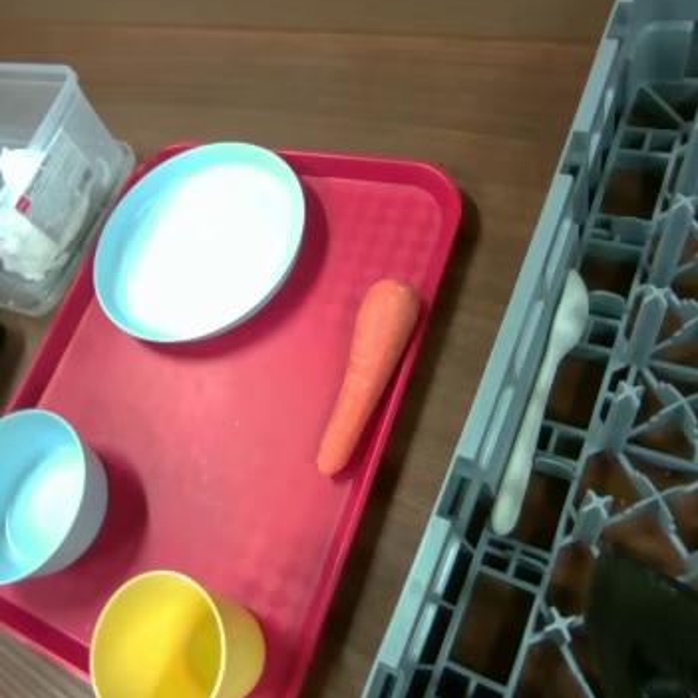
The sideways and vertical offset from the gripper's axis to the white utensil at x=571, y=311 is 16.2 cm to the right and 6.2 cm down.
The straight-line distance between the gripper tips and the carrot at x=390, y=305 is 32.5 cm.
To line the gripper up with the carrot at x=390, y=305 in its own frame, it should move 6.8 cm to the right and 7.6 cm down.
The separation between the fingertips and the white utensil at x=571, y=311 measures 31.6 cm.
